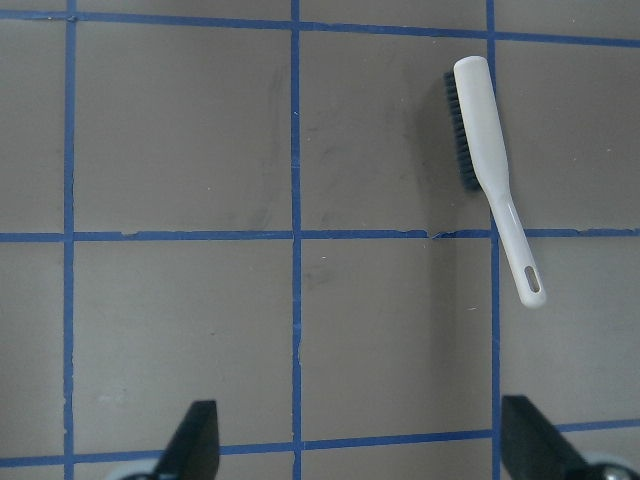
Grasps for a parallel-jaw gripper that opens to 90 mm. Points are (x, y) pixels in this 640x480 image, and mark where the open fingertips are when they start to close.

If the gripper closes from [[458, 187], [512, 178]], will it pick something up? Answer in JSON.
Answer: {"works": true}

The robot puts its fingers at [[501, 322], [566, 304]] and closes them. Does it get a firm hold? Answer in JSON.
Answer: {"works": false, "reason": "slips"}

